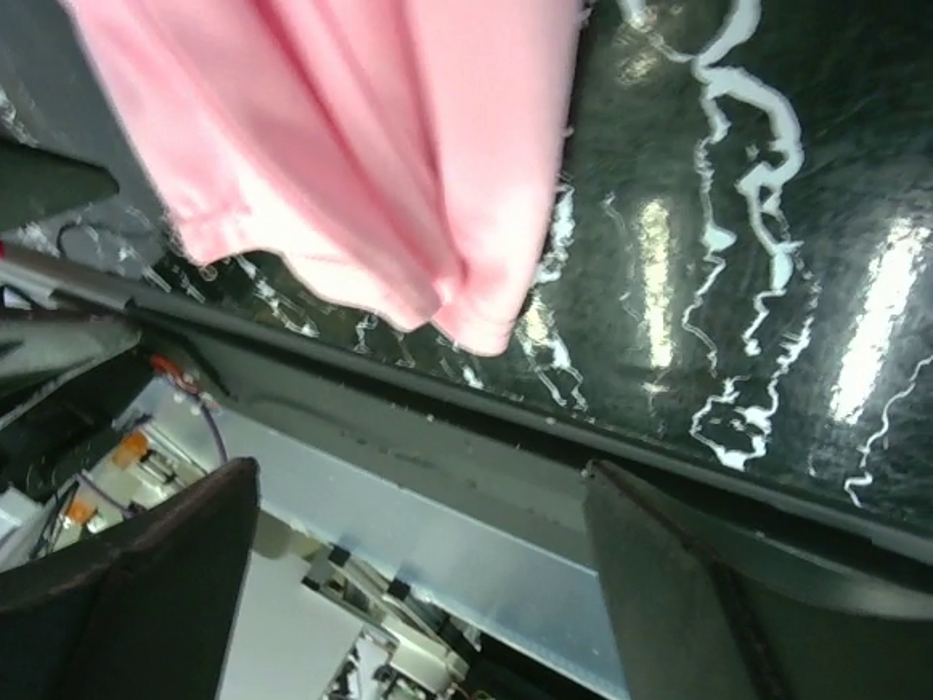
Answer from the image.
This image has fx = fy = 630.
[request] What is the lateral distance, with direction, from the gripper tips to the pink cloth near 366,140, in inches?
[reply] Should be 0.5 inches to the left.
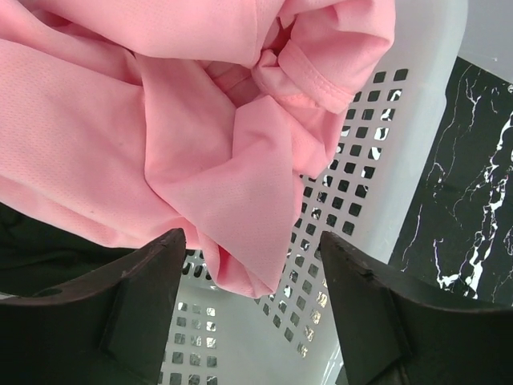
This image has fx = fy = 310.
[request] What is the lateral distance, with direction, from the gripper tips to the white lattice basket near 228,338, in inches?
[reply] Should be 0.7 inches to the left.
